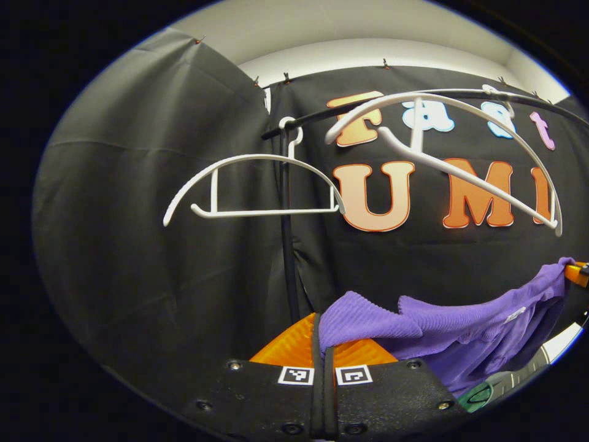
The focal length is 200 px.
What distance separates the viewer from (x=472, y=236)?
1.715 ft

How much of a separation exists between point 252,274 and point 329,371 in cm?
59.2

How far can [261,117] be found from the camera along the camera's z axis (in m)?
0.765

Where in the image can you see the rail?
(350,107)

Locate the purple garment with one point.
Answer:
(471, 331)

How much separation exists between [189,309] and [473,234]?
0.969m

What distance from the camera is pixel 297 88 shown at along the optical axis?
0.766m

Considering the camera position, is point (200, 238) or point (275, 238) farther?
point (275, 238)

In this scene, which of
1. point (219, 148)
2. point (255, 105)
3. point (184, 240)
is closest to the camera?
point (184, 240)

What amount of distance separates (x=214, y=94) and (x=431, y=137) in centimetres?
80.8

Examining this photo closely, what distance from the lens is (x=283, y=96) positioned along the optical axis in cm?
79.0

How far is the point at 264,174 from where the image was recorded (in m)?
0.757

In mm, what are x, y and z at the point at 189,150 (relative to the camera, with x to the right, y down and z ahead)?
(-277, -203, 423)

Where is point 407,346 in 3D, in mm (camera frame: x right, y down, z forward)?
(86, 116, 107)

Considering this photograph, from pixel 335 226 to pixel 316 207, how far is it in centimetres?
12.8

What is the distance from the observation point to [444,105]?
494 millimetres

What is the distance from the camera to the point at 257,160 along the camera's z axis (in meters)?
0.724

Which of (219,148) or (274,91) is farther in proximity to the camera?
(274,91)

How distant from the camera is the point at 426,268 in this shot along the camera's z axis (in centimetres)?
63.1
